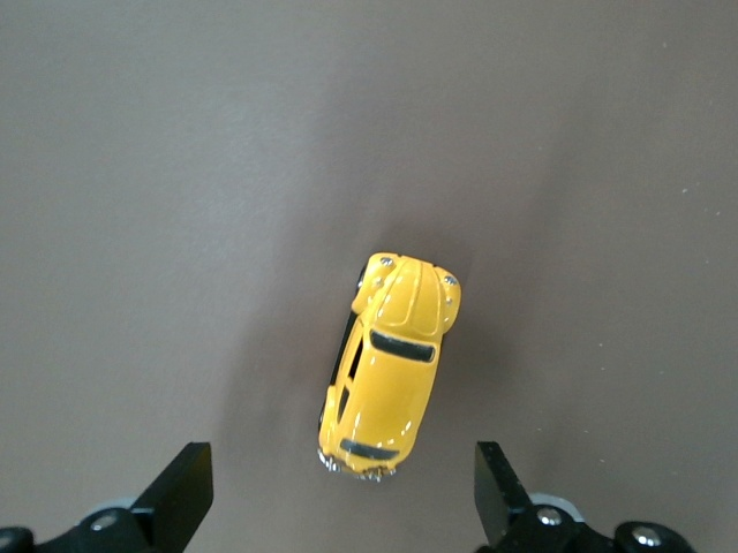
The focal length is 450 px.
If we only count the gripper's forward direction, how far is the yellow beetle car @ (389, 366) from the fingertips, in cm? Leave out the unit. 3.0
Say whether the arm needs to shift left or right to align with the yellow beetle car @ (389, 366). right
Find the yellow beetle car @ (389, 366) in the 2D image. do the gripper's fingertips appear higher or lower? lower
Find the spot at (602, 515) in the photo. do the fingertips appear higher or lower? higher
